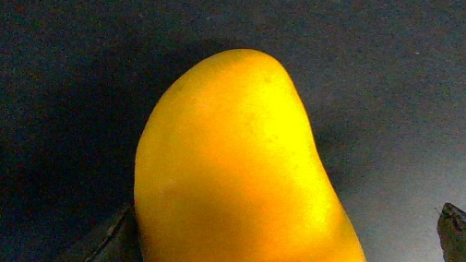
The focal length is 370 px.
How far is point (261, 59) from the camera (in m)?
0.103
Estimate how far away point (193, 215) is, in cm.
8.6
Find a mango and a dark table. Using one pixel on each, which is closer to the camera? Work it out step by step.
Mango: pixel (239, 209), depth ≈ 8.5 cm
Dark table: pixel (416, 44), depth ≈ 15.3 cm
Comparison: 8.5 < 15.3
Closer to the camera: mango
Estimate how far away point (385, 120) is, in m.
0.148
